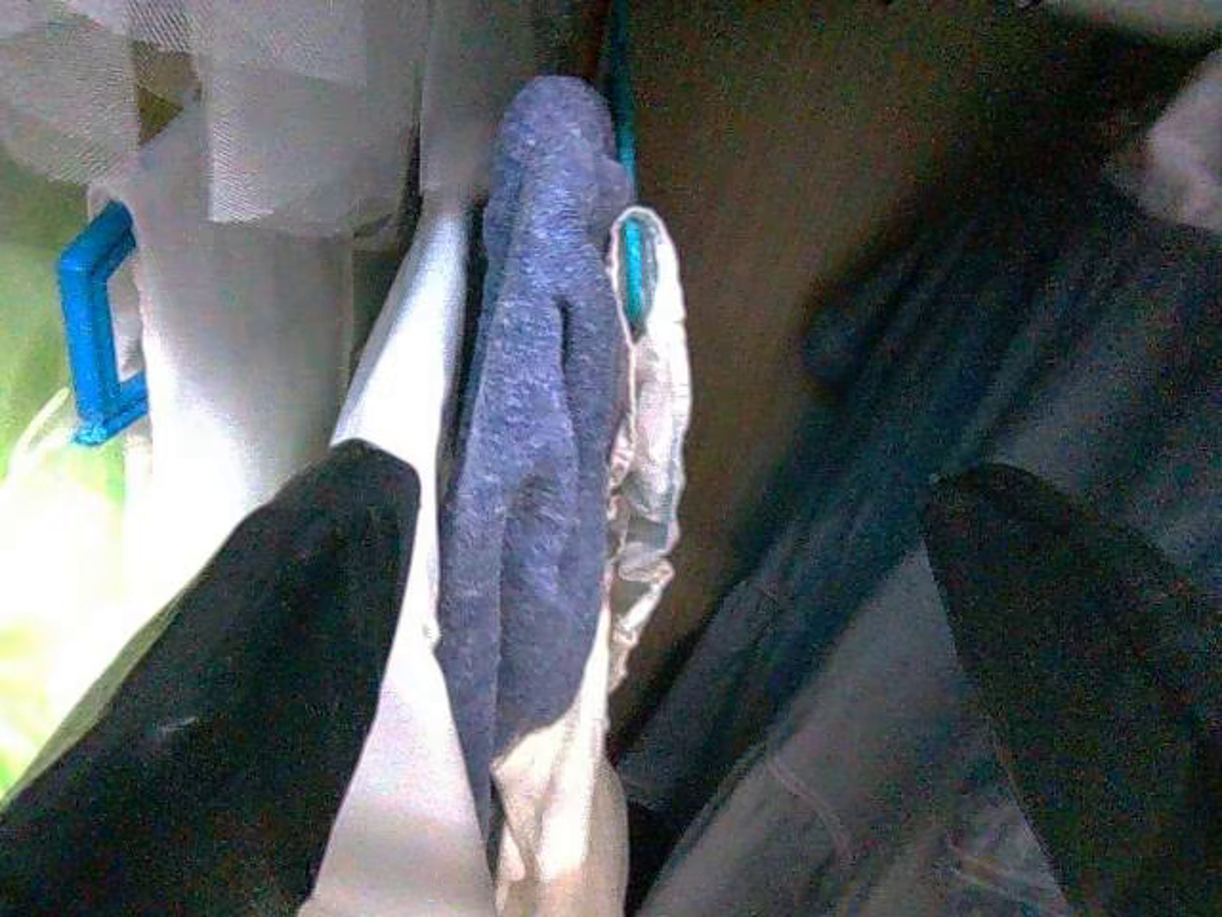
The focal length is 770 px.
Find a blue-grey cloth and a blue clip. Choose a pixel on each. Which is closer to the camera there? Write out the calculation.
Blue-grey cloth: pixel (545, 344), depth ≈ 13.1 cm
Blue clip: pixel (96, 325), depth ≈ 16.9 cm
Comparison: 13.1 < 16.9
Answer: blue-grey cloth
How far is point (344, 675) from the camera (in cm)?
7.9
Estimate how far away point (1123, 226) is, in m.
0.268
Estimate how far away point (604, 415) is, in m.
0.153
